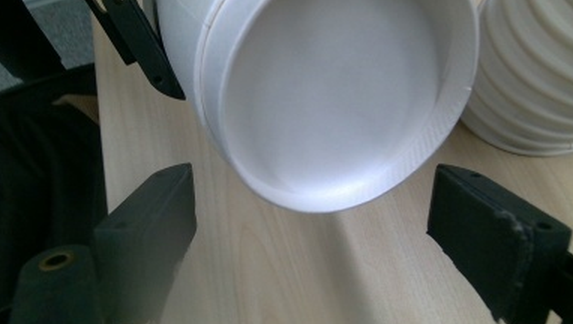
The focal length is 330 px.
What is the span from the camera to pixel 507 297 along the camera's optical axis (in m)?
0.069

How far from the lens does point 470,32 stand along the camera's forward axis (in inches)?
2.80

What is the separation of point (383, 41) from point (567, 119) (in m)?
0.117

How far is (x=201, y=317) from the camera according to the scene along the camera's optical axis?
156mm

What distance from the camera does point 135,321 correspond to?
64 millimetres

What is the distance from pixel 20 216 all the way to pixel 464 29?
0.852 feet

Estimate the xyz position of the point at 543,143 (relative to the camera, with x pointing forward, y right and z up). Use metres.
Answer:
(0.158, 0.125, 0.009)

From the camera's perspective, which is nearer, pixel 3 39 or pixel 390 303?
pixel 390 303

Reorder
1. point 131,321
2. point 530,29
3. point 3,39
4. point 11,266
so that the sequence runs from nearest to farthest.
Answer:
1. point 131,321
2. point 530,29
3. point 11,266
4. point 3,39

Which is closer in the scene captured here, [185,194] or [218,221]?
[185,194]

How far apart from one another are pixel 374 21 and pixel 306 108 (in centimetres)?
2.4

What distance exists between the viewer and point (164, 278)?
2.83 inches

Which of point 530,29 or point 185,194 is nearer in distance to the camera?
point 185,194

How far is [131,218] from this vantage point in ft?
0.219

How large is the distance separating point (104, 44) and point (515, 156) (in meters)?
0.254

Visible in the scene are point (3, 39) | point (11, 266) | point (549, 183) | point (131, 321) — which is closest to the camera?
point (131, 321)

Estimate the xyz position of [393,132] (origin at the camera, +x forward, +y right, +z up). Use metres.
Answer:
(0.086, 0.028, 0.008)

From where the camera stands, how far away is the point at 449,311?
0.151 metres

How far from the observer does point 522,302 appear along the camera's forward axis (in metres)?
0.067

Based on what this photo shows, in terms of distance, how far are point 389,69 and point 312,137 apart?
24mm

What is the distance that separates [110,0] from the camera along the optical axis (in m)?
0.098

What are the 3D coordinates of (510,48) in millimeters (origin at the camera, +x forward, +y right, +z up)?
(135, 92, 47)

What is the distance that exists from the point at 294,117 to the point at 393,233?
110 millimetres
